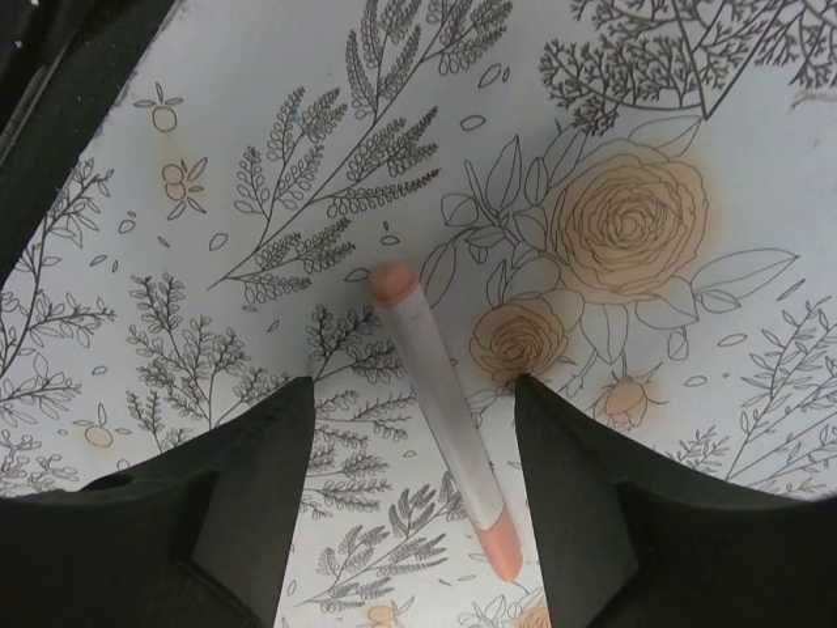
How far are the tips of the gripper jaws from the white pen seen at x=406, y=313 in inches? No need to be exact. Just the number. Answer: 1
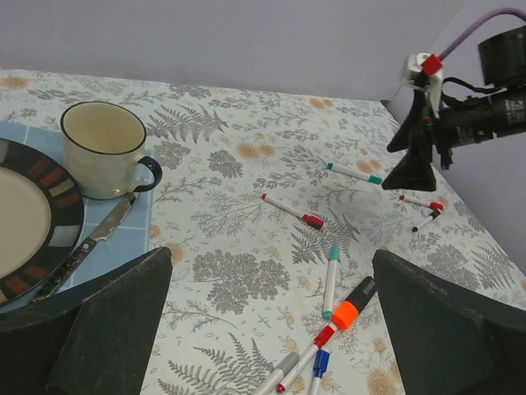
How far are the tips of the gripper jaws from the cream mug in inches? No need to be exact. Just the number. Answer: 14
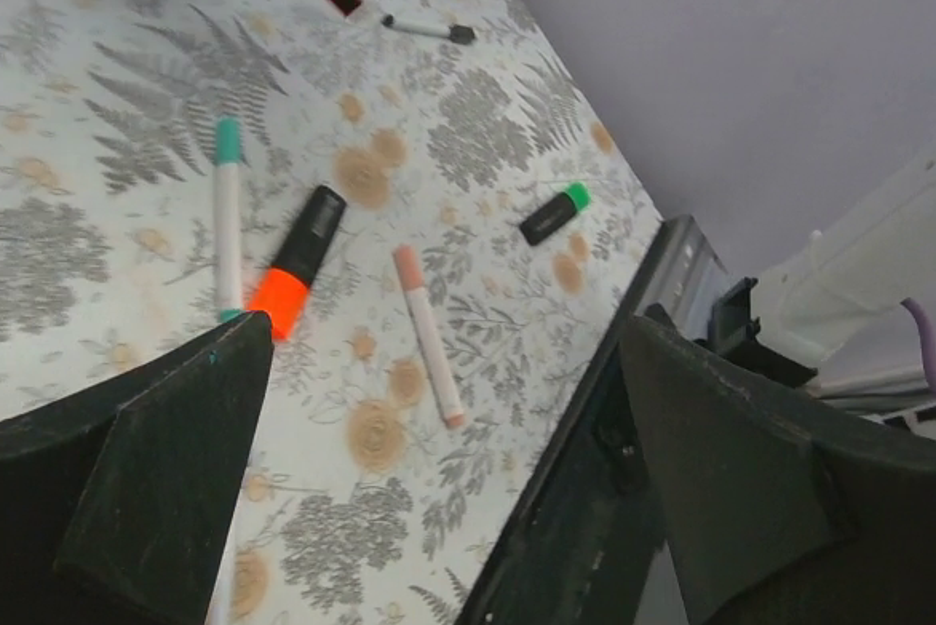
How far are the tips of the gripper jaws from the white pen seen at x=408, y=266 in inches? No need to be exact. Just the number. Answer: 11
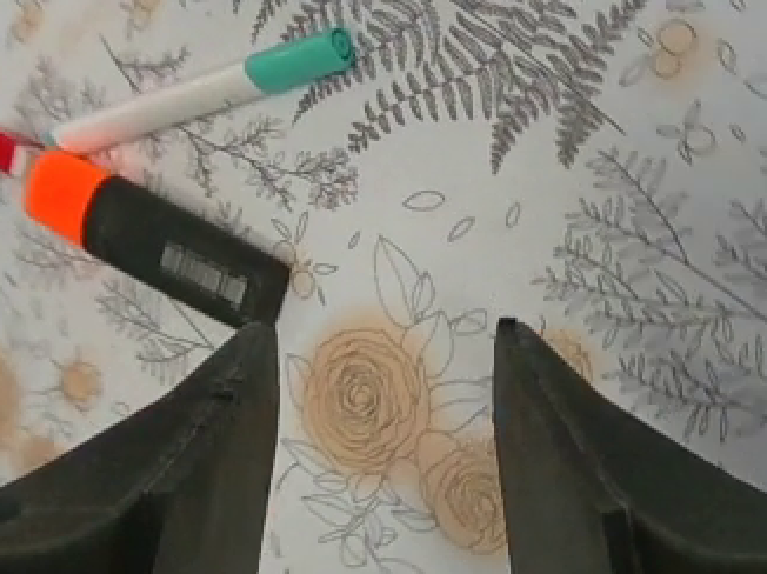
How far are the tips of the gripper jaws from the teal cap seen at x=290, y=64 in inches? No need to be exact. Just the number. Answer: 5
